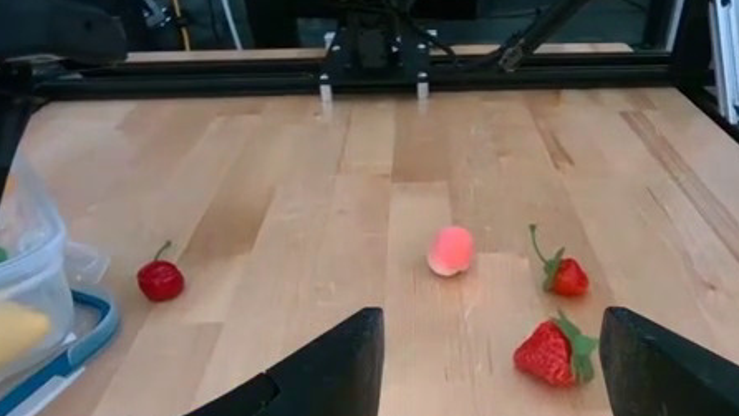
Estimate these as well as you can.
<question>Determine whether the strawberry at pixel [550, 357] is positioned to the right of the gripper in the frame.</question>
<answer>yep</answer>
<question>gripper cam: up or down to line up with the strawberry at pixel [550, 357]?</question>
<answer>down</answer>
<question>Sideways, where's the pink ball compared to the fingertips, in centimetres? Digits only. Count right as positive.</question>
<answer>-0.8</answer>
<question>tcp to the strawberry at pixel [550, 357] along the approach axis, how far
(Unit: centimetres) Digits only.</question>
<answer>13.5</answer>
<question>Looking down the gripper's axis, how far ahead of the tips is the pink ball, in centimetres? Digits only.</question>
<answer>21.9</answer>
